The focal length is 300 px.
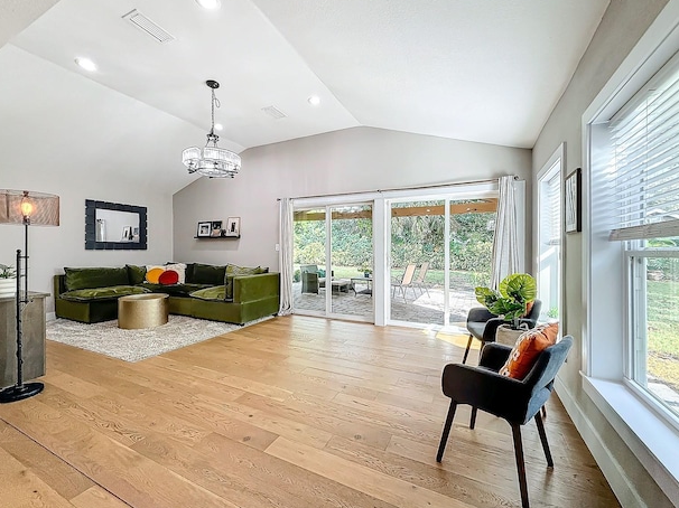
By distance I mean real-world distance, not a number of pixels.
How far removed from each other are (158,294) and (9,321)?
7.61 ft

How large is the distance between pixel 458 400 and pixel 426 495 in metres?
0.47

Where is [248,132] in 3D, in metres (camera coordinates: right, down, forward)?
(-1.58, -2.10, 5.07)

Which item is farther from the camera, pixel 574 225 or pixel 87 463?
pixel 574 225

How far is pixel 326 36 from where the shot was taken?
2.35 metres

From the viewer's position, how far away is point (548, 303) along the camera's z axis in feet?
10.9

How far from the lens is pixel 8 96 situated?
345cm

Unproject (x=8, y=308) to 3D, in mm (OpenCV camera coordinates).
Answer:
(-2787, 454, 2442)

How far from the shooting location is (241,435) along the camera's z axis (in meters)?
1.88

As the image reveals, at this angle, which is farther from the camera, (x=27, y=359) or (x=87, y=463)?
(x=27, y=359)

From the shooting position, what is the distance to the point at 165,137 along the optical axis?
16.6 feet

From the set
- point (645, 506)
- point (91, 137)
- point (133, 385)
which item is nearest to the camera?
point (645, 506)

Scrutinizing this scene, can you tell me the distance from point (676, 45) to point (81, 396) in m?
4.00

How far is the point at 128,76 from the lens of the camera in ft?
11.3

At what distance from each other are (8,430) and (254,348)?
6.59 ft

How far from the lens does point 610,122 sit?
1.74m

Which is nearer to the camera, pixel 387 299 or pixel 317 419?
pixel 317 419

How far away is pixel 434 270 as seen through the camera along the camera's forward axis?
4457 mm

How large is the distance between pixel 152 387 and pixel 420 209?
12.8 feet

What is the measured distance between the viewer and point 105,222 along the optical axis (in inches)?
222

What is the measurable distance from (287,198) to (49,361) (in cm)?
381

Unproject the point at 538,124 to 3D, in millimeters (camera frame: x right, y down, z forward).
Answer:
(2032, -1329, 3067)

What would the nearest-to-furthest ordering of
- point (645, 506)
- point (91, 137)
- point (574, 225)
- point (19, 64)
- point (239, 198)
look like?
1. point (645, 506)
2. point (574, 225)
3. point (19, 64)
4. point (91, 137)
5. point (239, 198)
